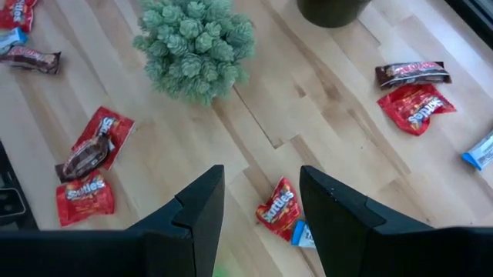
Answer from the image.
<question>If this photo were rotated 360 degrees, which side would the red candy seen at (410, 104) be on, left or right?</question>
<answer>right</answer>
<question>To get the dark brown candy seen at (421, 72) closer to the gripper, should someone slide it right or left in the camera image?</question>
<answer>left</answer>
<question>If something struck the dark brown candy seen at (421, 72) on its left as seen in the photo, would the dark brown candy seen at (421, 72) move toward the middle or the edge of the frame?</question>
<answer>the edge</answer>
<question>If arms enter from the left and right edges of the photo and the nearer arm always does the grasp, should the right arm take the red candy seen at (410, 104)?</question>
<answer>yes</answer>
